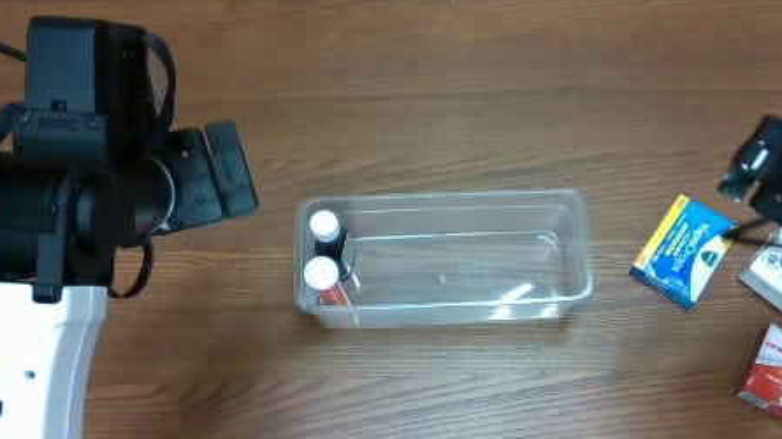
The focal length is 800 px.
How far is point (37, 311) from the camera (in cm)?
36.6
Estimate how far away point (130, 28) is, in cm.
44.3
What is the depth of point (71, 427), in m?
0.396
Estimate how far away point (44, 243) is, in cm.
36.6
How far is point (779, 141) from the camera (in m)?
0.606
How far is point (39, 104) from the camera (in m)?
0.420
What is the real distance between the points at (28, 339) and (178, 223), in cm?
19.7
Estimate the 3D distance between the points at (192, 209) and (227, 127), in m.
0.066
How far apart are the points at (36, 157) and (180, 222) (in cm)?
17.7
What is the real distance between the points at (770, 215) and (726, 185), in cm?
4.2
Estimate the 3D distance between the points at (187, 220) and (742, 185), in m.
0.417
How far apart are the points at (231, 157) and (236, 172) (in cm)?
1.2
